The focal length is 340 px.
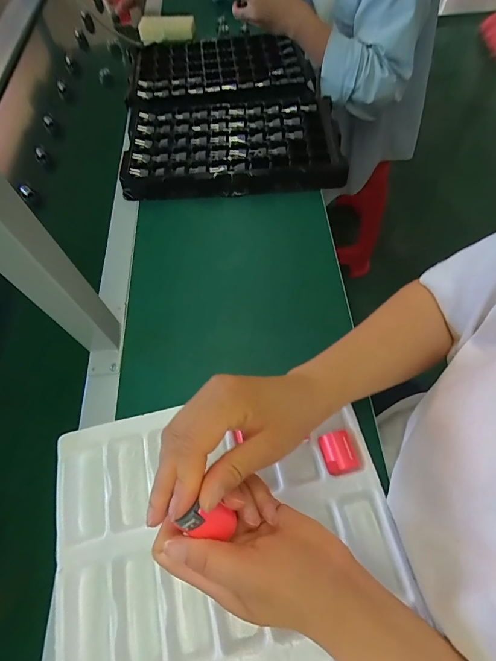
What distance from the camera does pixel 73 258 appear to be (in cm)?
60.9

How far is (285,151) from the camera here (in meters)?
0.563

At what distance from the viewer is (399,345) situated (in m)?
0.351

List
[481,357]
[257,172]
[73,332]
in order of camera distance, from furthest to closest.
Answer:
1. [257,172]
2. [73,332]
3. [481,357]

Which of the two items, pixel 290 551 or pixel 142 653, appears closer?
pixel 290 551

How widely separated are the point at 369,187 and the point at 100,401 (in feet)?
3.505

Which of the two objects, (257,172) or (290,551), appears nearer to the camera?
(290,551)

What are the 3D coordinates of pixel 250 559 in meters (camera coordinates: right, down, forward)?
(0.001, 0.135, 0.202)

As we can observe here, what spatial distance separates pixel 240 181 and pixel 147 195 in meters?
0.154

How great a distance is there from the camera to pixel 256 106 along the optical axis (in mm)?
640

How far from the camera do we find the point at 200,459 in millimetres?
207

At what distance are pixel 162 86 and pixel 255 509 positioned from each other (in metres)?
0.762

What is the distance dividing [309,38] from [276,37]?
0.118 m

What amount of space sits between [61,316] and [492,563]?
400mm

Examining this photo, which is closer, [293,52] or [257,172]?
[257,172]

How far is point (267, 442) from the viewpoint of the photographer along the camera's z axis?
23.2 cm

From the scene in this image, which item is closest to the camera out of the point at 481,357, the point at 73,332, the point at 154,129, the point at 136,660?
the point at 481,357

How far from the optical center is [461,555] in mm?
208

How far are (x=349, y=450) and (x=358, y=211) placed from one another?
43.24 inches

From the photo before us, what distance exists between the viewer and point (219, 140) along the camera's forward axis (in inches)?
23.28

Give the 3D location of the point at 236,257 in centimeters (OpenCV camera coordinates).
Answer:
(-1.8, -11.6, 54.6)

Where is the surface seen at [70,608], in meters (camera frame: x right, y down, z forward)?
(-0.161, 0.252, 0.311)

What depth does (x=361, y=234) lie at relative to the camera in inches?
53.57
